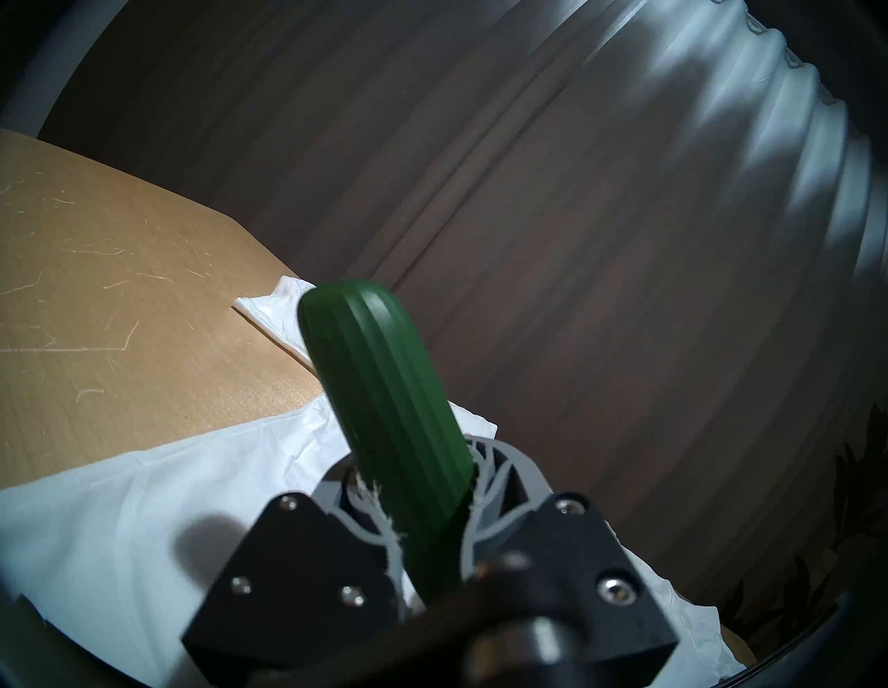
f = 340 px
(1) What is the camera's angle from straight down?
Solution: 84°
